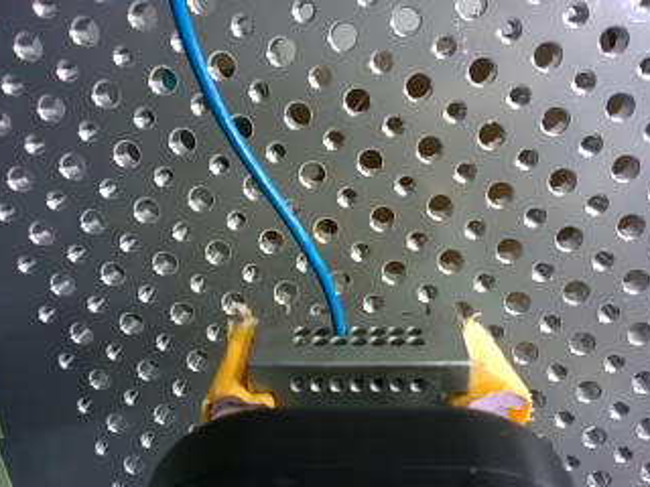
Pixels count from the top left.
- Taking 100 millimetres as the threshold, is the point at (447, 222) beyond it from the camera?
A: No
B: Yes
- B
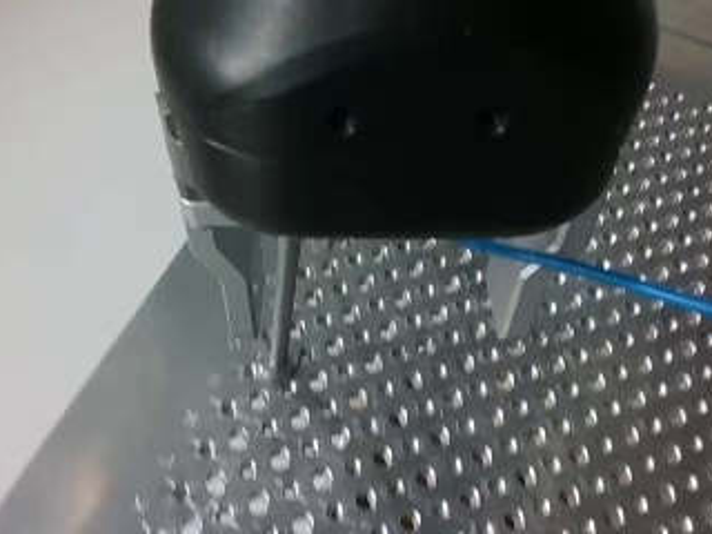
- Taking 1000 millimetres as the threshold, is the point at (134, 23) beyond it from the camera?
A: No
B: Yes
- A
